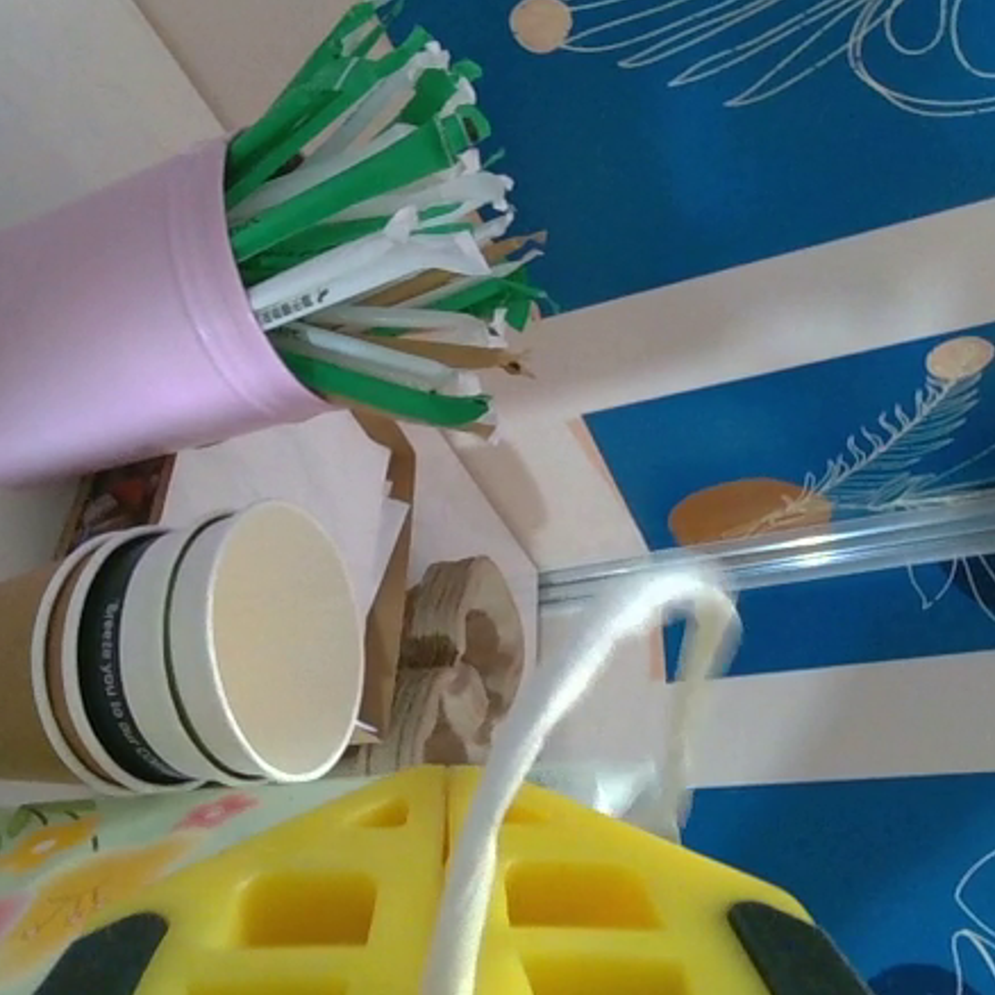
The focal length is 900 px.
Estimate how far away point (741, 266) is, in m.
0.661
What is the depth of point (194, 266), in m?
0.285
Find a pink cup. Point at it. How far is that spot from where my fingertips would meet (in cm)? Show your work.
Where the fingertips would meet: pixel (448, 813), depth ≈ 9.4 cm
Pink cup: pixel (80, 344), depth ≈ 30.7 cm
Ahead = object depth - fingertip depth = 30.7 - 9.4 = 21.3 cm
Right of the fingertips ≈ -12.3 cm
Down from the fingertips ≈ -8.2 cm
Distance = √(ahead² + right² + down²) = √(21.3² + (-12.3)² + (-8.2)²) = 25.9 cm
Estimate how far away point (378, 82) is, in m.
0.276
